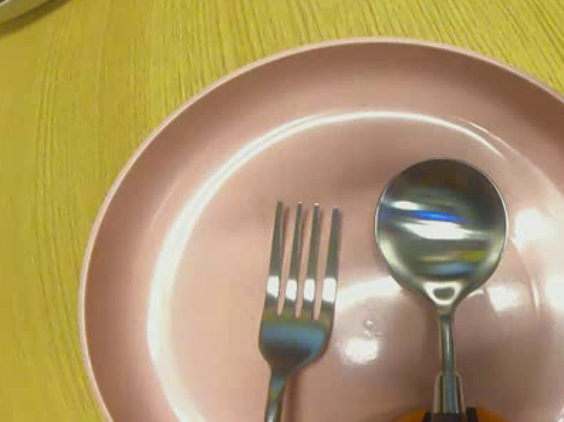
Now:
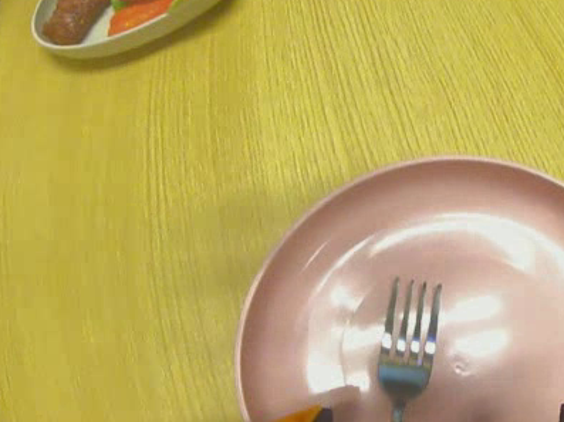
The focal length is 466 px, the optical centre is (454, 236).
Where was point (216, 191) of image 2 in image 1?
[98, 126]
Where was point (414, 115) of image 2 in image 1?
[319, 15]
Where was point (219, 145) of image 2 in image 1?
[107, 78]
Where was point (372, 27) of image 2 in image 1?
out of view
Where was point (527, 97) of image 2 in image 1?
out of view
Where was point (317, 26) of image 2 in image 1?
out of view
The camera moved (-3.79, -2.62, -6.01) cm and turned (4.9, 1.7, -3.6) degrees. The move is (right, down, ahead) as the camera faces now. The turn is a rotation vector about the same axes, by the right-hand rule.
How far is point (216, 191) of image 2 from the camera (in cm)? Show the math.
Match in image 1: (98, 126)
Lens distortion: too large to triangulate
Depth by eye ≈ 22.0 cm
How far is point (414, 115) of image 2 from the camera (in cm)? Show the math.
Match in image 1: (319, 15)
Lens distortion: too large to triangulate
Depth by eye ≈ 25.3 cm
